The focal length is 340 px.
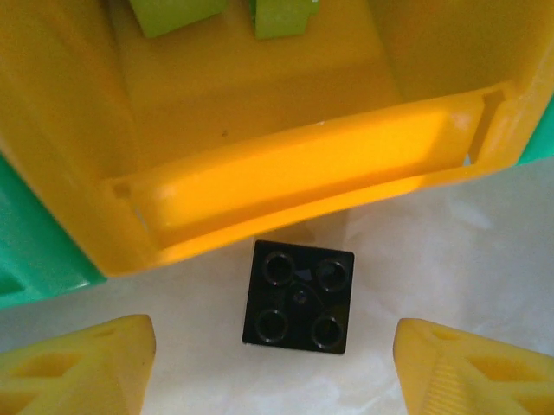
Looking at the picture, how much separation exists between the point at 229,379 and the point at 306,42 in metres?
0.127

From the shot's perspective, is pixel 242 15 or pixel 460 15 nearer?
pixel 460 15

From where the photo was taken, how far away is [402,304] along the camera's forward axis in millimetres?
125

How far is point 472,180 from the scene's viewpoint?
134 mm

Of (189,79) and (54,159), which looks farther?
(189,79)

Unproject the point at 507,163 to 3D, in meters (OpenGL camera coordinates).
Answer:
(0.069, 0.014, -0.098)

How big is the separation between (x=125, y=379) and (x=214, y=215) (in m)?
0.043

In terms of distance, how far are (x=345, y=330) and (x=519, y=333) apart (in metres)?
0.076

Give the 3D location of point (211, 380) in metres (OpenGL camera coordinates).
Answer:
(-0.020, -0.059, -0.116)

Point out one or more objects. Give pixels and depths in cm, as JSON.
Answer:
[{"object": "orange-yellow bin", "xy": [285, 173], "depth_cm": 8.3}]

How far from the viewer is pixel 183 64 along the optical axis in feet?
0.409

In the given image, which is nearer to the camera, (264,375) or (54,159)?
(54,159)

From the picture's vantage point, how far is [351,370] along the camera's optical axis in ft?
0.396

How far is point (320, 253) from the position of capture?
105mm

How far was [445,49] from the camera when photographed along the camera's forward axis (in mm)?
102

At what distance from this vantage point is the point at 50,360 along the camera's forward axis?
7.2cm

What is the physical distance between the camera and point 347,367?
121 millimetres

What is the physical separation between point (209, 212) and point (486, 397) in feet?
0.216
